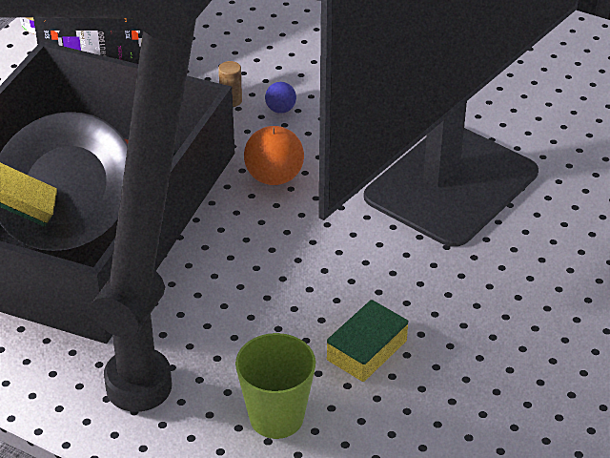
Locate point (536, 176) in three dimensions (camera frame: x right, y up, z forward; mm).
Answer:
(326, 75, 1932)

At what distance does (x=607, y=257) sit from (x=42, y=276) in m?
0.74

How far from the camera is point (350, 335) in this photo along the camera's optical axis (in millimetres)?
1663

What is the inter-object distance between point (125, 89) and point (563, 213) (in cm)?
64.3

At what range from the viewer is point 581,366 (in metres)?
1.68

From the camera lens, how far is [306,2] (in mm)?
2268

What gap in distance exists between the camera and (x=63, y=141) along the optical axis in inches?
72.68

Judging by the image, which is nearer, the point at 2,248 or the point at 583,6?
the point at 2,248

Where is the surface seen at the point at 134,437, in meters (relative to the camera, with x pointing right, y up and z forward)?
(-0.198, -0.242, 1.595)

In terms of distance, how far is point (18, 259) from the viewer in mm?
1658

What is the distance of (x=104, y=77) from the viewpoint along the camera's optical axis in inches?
77.28

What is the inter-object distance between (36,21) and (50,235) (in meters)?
0.40

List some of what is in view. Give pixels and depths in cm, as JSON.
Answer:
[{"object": "cup", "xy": [275, 372], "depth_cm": 161.5}, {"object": "cylinder", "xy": [232, 78], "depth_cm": 202.2}]

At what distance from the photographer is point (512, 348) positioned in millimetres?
1699

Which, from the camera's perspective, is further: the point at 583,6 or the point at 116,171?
the point at 583,6

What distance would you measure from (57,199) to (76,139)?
8.7 cm

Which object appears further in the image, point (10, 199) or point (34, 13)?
point (10, 199)

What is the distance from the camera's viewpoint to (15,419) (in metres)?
1.61
